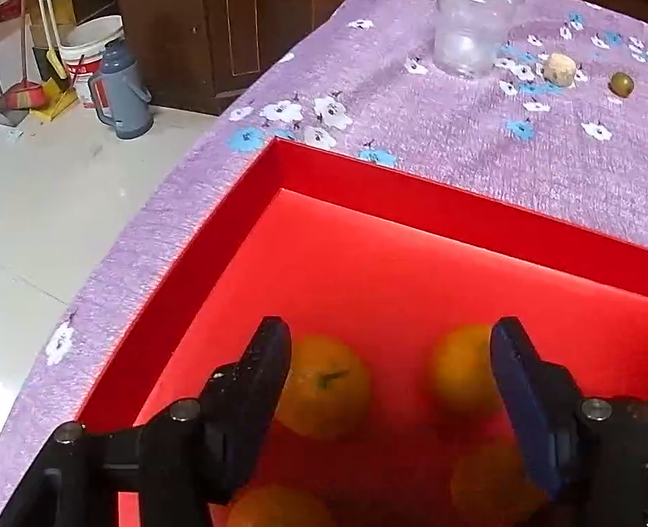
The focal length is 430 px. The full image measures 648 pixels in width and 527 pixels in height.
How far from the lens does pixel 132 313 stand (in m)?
0.180

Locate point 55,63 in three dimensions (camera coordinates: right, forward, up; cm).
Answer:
(-126.2, 148.4, 83.0)

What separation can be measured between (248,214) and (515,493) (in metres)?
0.162

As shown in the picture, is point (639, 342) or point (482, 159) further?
point (482, 159)

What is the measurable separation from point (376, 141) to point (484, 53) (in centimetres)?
13.9

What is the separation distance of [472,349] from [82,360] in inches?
6.43

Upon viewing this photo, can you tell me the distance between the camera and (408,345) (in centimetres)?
17.1

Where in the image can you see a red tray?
(462, 211)

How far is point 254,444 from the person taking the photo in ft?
0.291

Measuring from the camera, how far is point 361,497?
135mm

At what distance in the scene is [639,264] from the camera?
165 mm

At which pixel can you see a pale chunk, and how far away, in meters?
[558,69], 0.297 meters

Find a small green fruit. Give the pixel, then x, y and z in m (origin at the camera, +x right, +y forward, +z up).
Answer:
[622, 83], at (0.277, 0.299, 0.165)

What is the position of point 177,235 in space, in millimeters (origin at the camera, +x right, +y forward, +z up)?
(-74, 206, 12)

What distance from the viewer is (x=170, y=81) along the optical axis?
144.3 centimetres

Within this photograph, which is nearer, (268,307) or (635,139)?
(268,307)

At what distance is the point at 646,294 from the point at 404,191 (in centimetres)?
14.2

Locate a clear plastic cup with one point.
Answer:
(472,25)

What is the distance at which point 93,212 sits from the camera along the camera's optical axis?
4.096 feet

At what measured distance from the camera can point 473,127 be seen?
26.2cm

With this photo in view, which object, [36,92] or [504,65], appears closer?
[504,65]

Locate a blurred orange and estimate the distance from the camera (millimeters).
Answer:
(462,377), 140 millimeters
